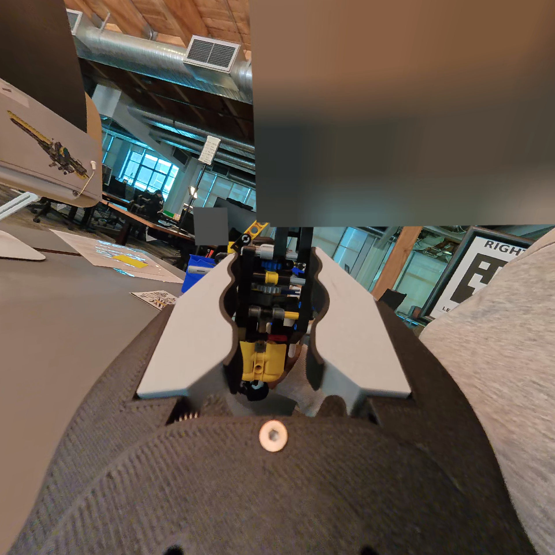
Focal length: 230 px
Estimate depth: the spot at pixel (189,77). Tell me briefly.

Estimated at 3151 mm.

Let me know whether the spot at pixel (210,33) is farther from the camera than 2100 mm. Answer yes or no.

yes

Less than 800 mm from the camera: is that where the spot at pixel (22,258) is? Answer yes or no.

yes

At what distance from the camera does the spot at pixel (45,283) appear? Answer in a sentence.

I'd estimate 364 mm.

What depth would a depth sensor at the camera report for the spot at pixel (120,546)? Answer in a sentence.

It's roughly 37 mm from the lens.

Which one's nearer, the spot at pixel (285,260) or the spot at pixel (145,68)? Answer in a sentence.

It's the spot at pixel (285,260).

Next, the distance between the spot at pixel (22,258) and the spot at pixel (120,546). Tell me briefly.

Best guess: 569 mm.

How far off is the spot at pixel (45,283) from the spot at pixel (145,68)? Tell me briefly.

Around 4546 mm, point to point.

